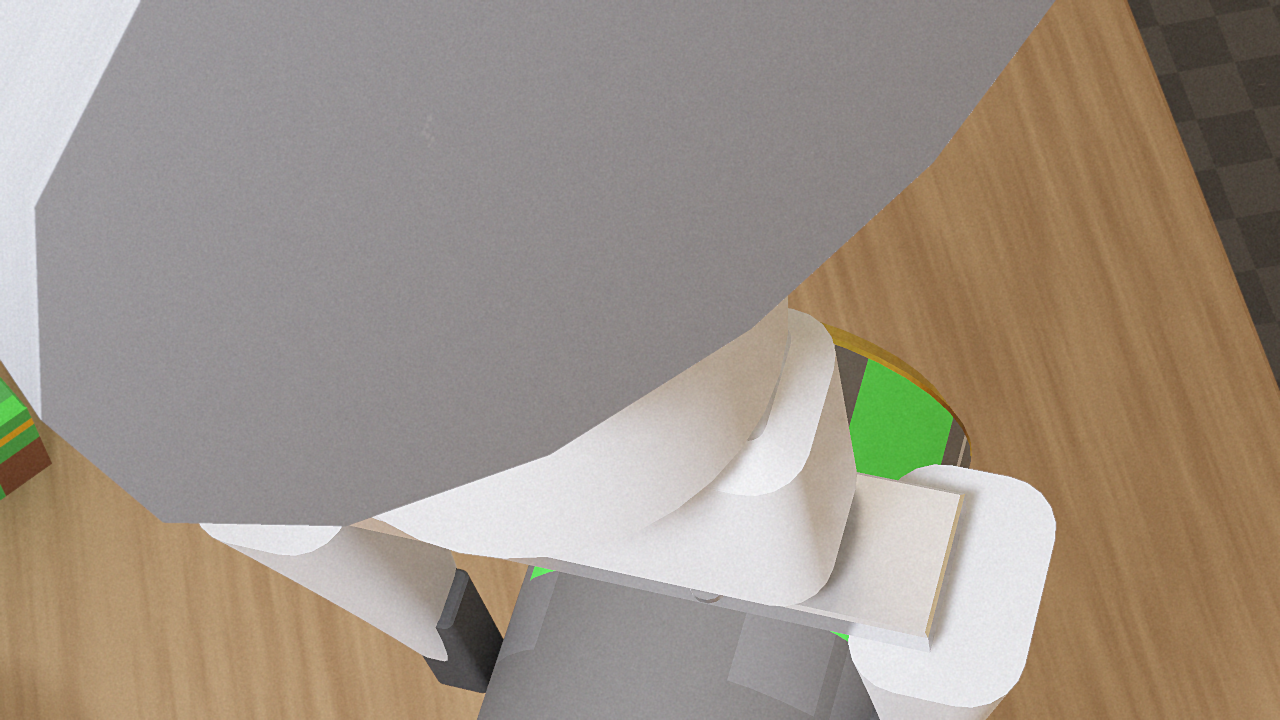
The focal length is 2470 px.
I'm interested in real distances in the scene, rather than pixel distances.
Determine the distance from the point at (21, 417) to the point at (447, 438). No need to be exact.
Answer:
Roughly 57 centimeters.
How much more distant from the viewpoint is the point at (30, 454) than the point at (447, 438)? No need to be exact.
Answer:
It's 56 centimeters deeper.
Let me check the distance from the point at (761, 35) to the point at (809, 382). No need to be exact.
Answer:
It comes to 11 centimeters.
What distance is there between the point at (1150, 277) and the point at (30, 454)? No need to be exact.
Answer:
36 centimeters
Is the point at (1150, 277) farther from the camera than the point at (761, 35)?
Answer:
Yes.
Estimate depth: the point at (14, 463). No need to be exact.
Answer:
Depth: 75 centimeters.
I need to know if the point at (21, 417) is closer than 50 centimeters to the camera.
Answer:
No.
